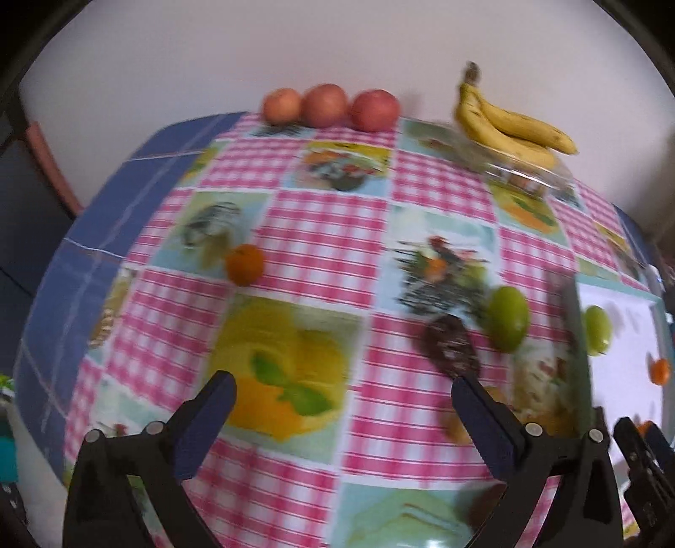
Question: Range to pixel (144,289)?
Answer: ~8.4 inches

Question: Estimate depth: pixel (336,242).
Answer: ~9.2 inches

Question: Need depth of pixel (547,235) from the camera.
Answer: ~9.3 inches

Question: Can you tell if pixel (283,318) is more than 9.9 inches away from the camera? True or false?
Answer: false

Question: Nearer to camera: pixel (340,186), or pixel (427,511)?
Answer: pixel (427,511)

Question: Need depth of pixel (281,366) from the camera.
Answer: ~7.2 inches

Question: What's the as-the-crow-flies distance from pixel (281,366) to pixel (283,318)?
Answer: ~1.5 inches

